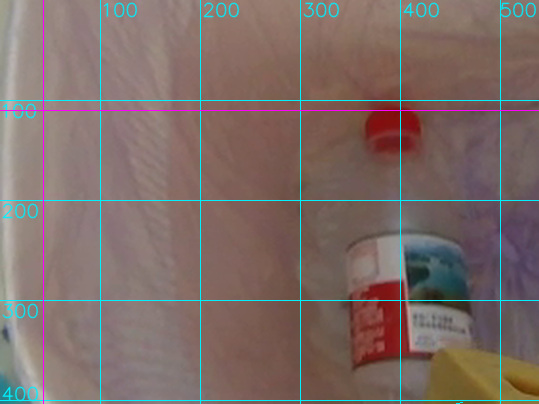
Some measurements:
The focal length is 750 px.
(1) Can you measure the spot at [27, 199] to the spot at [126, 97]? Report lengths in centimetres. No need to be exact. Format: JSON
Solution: {"estimate_cm": 8}
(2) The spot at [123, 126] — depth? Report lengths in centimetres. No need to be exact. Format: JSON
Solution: {"estimate_cm": 26}
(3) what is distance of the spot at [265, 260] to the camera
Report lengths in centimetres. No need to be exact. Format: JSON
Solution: {"estimate_cm": 40}
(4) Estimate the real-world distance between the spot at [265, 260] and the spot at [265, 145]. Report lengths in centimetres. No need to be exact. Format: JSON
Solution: {"estimate_cm": 7}
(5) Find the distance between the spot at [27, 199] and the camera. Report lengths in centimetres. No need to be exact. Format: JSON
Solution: {"estimate_cm": 20}
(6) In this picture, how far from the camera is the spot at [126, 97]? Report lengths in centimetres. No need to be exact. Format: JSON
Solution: {"estimate_cm": 27}
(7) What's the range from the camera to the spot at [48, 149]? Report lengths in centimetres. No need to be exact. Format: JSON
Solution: {"estimate_cm": 21}
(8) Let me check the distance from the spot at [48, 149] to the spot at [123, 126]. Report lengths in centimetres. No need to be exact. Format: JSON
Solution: {"estimate_cm": 5}
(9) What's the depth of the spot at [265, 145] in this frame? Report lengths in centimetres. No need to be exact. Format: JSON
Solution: {"estimate_cm": 43}
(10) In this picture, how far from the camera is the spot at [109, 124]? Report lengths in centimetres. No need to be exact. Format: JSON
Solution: {"estimate_cm": 25}
